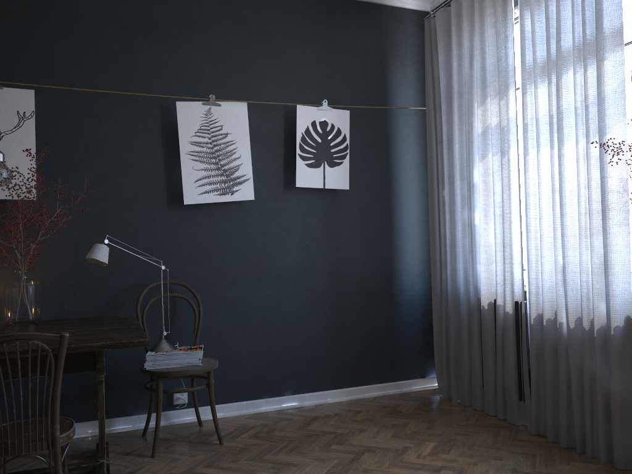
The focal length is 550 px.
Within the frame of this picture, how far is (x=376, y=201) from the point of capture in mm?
4107

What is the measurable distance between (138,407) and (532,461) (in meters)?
2.31

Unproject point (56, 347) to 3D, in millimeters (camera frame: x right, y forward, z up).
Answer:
(-1023, 2156, -402)

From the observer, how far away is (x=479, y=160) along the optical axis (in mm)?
3513

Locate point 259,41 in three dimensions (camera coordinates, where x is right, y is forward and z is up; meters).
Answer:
(-0.39, 3.80, 1.42)

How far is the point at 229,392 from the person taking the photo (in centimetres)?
366

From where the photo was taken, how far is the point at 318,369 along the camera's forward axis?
3902 millimetres

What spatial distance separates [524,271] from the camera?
3685 millimetres

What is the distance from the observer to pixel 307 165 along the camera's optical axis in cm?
379

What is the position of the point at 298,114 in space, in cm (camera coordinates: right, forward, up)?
(-12, 378, 91)

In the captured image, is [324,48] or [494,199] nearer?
[494,199]

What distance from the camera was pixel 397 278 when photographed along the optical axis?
416 cm

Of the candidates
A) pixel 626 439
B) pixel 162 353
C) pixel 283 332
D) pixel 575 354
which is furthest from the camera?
pixel 283 332

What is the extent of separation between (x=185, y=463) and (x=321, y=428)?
87cm

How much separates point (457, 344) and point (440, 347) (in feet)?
0.53

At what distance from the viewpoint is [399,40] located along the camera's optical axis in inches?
166

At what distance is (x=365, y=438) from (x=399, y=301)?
4.23 ft

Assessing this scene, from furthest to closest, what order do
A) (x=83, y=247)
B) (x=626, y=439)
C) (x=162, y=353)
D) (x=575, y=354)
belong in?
1. (x=83, y=247)
2. (x=162, y=353)
3. (x=575, y=354)
4. (x=626, y=439)

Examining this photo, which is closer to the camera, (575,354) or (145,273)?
(575,354)

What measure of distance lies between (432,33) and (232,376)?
282 centimetres

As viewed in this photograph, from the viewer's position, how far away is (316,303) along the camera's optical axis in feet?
12.8

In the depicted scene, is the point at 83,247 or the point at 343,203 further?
the point at 343,203

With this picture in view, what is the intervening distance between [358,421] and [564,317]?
1.39 metres
